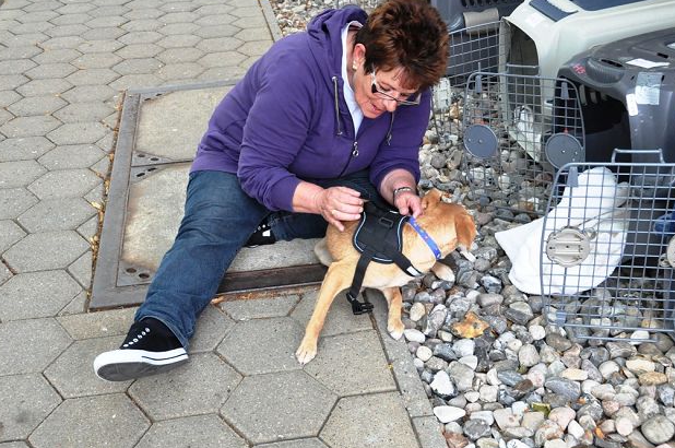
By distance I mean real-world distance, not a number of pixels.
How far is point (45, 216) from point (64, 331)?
872mm

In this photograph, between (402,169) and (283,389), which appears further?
(402,169)

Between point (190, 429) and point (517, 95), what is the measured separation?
81.8 inches

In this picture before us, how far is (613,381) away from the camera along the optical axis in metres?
2.27

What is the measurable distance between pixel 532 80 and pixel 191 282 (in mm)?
1957

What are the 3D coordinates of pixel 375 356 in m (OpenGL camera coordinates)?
(0.13, -0.46, -2.36)

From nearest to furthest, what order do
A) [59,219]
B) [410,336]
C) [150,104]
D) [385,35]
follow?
1. [385,35]
2. [410,336]
3. [59,219]
4. [150,104]

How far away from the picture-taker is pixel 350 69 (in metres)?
2.35

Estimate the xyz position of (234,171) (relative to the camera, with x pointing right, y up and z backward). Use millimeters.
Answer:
(-399, 204, -2646)

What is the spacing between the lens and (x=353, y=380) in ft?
7.42

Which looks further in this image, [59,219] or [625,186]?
[59,219]

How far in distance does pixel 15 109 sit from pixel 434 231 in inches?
119

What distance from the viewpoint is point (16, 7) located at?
6.18 metres

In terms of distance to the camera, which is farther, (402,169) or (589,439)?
(402,169)

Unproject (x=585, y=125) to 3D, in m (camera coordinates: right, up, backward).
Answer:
(1.06, 0.42, -2.95)

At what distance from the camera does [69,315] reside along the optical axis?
8.42 ft

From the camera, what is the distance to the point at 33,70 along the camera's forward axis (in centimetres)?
481

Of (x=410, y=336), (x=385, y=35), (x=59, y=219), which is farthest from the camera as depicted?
(x=59, y=219)

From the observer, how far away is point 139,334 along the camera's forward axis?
86.4 inches

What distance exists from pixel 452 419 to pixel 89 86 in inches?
136

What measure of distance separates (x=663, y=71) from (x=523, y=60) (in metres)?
1.20

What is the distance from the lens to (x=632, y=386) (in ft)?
7.35

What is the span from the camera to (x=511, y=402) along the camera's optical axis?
2225 mm
